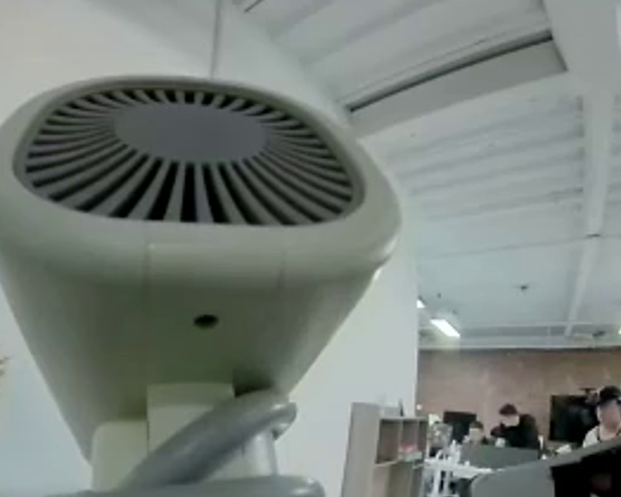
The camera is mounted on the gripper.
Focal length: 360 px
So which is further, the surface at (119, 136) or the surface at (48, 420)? The surface at (48, 420), by depth.
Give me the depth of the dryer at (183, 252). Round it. 6 cm, roughly.
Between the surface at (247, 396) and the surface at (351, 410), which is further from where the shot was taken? That's the surface at (351, 410).
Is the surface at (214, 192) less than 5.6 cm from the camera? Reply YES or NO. NO.
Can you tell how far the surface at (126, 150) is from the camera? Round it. The surface at (126, 150) sits about 8 cm away.
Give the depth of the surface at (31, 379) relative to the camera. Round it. Roughly 50 cm from the viewpoint.
